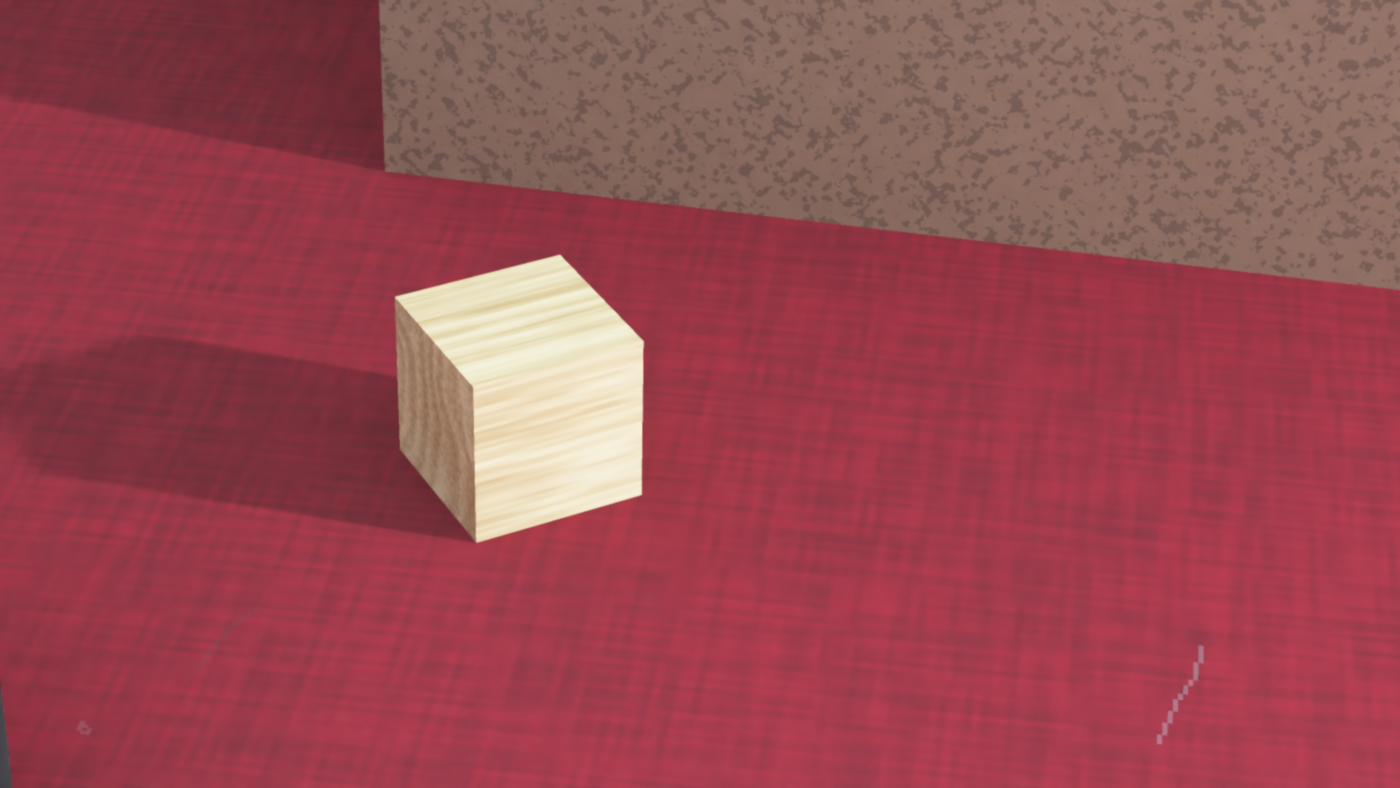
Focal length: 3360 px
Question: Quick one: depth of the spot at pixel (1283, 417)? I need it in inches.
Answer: 19.7 inches

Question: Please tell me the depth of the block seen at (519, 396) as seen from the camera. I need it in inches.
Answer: 18.1 inches

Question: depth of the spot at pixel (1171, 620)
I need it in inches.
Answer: 18.0 inches

